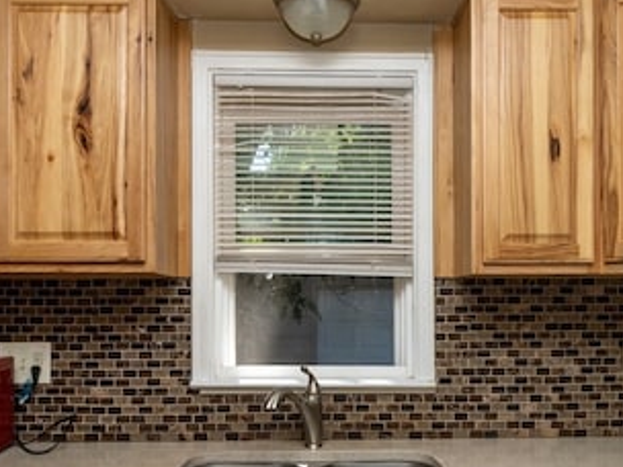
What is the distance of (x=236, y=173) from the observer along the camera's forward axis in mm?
2208

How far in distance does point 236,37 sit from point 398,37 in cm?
49

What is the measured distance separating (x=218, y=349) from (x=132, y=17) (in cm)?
95

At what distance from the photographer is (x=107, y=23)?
1.89 meters

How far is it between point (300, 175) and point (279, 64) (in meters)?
0.33

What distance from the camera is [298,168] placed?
2.21m

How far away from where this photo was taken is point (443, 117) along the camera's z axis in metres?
2.17

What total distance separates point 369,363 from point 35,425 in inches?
39.9

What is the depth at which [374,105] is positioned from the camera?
222 cm

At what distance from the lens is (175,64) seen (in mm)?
2176

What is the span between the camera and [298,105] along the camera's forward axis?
2.22m

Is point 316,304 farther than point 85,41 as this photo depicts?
Yes

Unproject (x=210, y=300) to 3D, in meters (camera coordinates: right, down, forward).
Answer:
(-0.30, 0.20, 2.15)

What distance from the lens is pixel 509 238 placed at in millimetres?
1835

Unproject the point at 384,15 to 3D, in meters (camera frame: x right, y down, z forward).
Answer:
(0.21, -0.63, 2.14)

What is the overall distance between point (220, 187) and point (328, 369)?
0.65 m

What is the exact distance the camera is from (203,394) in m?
2.10

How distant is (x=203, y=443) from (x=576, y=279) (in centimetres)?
122

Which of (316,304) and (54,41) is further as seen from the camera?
(316,304)

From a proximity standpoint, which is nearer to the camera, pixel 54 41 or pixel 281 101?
pixel 54 41

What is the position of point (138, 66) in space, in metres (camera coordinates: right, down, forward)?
(-0.44, -0.42, 1.88)
